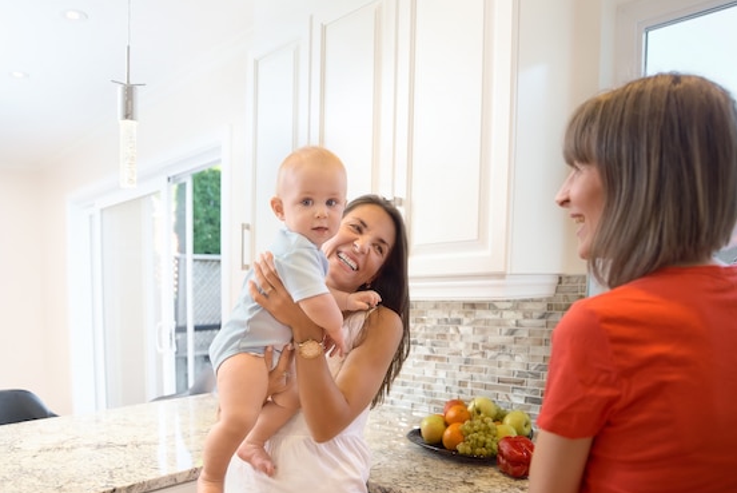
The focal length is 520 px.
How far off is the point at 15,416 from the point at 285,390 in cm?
186

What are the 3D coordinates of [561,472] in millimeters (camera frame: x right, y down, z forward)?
(249, 292, 686)

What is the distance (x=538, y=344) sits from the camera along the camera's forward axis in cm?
163

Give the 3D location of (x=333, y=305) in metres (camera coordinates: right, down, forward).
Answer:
(-0.07, 0.11, 1.01)

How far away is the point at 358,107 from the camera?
1685 mm

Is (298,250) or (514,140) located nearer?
(298,250)

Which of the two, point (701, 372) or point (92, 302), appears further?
point (92, 302)

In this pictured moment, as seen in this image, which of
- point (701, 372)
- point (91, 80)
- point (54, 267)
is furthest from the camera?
point (54, 267)

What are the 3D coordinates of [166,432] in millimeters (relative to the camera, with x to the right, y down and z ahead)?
(-670, 614, 1711)

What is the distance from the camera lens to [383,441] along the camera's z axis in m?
1.61

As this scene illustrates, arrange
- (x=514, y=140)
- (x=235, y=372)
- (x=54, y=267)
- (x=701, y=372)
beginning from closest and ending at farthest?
1. (x=701, y=372)
2. (x=235, y=372)
3. (x=514, y=140)
4. (x=54, y=267)

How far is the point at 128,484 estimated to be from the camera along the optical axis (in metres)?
1.27

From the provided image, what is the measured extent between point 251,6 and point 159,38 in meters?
0.62

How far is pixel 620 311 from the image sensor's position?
0.63 metres

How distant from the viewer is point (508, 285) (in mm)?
1390

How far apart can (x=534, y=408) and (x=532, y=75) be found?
98 cm

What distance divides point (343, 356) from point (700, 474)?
2.26 feet

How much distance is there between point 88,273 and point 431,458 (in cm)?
432

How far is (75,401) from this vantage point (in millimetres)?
4848

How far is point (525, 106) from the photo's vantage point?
1369 millimetres

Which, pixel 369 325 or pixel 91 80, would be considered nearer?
pixel 369 325

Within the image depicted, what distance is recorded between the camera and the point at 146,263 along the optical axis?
4.00 m

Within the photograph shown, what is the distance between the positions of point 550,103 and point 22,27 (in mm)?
2527
